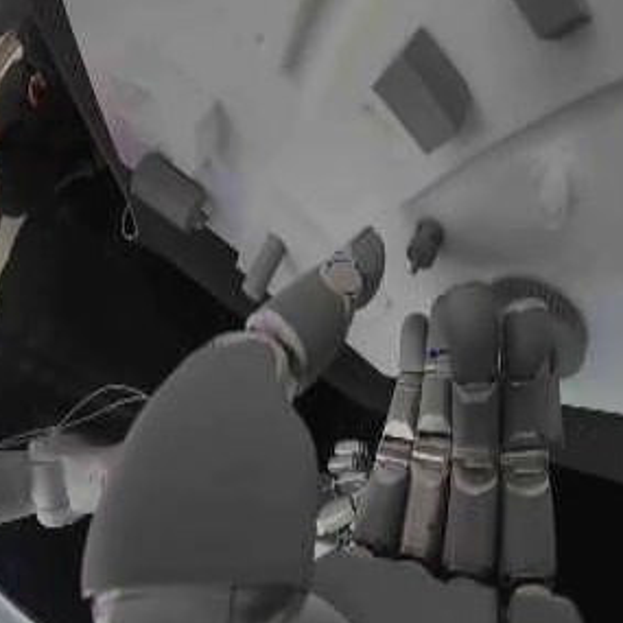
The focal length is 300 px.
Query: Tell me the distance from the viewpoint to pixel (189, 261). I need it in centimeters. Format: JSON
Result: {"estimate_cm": 51.1}
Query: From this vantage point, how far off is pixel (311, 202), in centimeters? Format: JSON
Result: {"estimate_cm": 16.0}
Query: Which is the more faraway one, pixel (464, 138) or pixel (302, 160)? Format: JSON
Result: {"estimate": "pixel (302, 160)"}
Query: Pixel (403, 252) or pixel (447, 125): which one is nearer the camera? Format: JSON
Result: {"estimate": "pixel (447, 125)"}
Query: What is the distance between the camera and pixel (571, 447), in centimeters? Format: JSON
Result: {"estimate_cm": 19.2}
